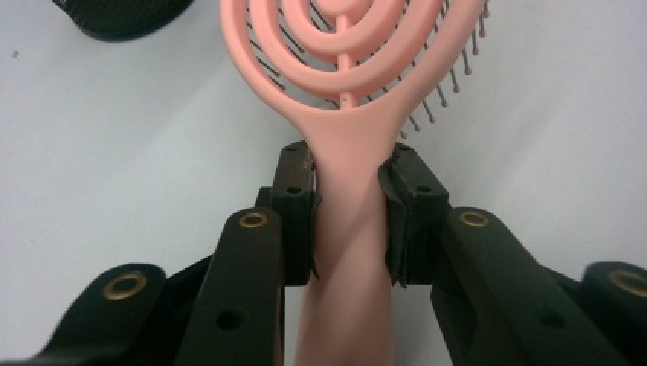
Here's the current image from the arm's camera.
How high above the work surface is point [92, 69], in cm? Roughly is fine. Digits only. 0
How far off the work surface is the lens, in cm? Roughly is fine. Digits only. 12
